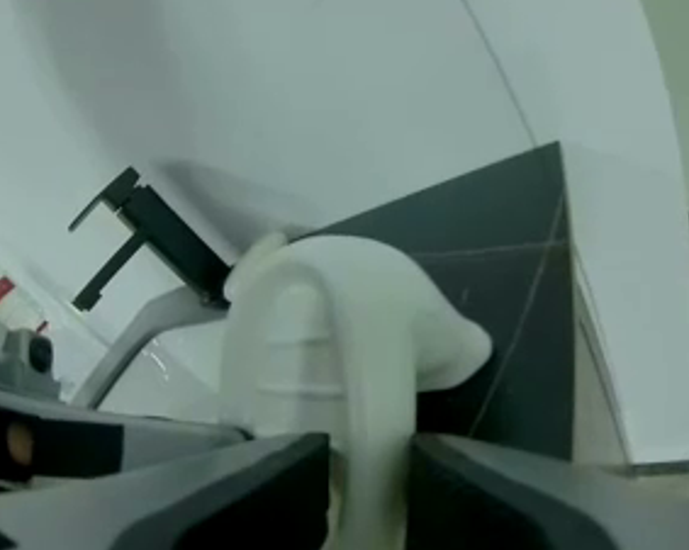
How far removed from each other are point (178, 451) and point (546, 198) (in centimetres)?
21.7

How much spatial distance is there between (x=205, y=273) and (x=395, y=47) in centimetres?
32.9

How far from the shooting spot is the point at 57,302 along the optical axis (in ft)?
3.705

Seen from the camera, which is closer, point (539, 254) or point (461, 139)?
point (539, 254)

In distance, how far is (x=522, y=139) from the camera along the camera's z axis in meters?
0.228

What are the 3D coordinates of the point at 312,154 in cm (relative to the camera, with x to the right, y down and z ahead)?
(-2.8, -10.4, 30.8)

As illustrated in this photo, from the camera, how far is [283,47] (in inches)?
9.60

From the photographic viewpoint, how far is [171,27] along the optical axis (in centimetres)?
26.1

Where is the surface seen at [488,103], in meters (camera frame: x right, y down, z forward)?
(0.096, -0.115, 0.220)

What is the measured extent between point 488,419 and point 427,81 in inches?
8.26

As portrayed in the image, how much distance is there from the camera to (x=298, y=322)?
5.24 inches

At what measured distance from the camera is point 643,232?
234mm

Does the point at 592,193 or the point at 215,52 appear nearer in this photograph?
the point at 592,193

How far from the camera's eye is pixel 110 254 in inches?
25.56

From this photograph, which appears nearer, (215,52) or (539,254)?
(539,254)

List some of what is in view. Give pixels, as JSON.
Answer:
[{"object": "soap dish", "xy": [327, 341]}]

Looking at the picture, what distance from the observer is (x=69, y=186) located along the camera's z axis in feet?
1.745

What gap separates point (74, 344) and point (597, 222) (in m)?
1.459
